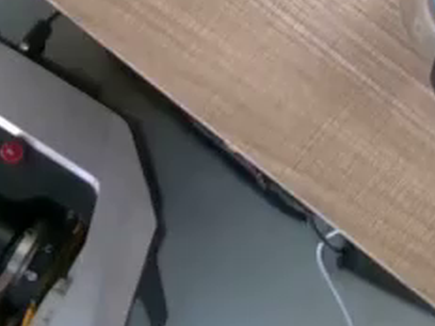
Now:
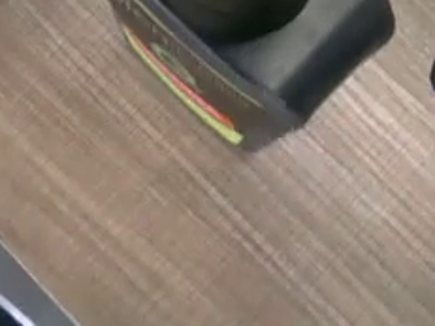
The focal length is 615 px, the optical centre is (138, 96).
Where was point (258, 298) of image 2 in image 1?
[265, 39]
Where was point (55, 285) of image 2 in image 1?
[121, 49]
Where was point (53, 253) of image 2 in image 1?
[117, 27]
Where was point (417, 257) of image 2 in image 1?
out of view
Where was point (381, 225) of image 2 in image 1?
out of view
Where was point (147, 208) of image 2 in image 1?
out of view
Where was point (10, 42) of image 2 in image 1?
out of view
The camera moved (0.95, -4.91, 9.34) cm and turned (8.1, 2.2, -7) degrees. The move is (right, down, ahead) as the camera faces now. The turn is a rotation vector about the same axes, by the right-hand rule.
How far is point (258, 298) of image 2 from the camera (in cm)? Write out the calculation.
In image 1: (265, 39)
Lens distortion: small
With the camera's turn undone = (265, 39) rotated by (-8.1, -2.2, 7) degrees = (241, 140)
Parallax in y = 140 - 298 = -158 px
Pixels from centre = 140 - 96 = 44 px
Depth = (focal length · move down - pixels from centre · move ahead) / parallax = (615 · (-4.91) - 44 · 9.34) / (-158) = (-3019.65 - 410.96) / (-158) = -3430.61 / (-158) = 21.7 cm
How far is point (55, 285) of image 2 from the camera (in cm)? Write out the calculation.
In image 1: (121, 49)
Lens distortion: small
With the camera's turn undone = (121, 49) rotated by (-8.1, -2.2, 7) degrees = (98, 133)
Parallax in y = 133 - 285 = -152 px
Pixels from centre = 133 - 96 = 37 px
Depth = (focal length · move down - pixels from centre · move ahead) / parallax = (615 · (-4.91) - 37 · 9.34) / (-152) = (-3019.65 - 345.58) / (-152) = -3365.23 / (-152) = 22.1 cm
